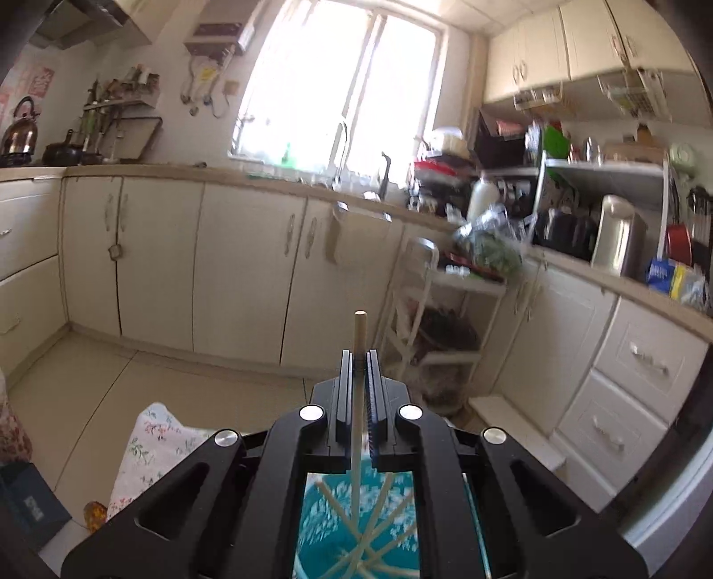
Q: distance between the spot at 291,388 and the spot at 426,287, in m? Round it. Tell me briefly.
The spot at 291,388 and the spot at 426,287 are 0.65 m apart.
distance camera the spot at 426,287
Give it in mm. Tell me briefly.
Looking through the camera, the spot at 426,287 is about 811 mm away.
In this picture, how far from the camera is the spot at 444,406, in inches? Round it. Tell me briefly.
Measured from the camera, the spot at 444,406 is 34 in away.
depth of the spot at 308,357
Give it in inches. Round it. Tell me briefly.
From the lens, the spot at 308,357 is about 42 in away.
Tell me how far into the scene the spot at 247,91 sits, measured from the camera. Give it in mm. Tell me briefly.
The spot at 247,91 lies at roughly 1081 mm from the camera.
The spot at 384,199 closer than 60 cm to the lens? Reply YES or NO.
NO.
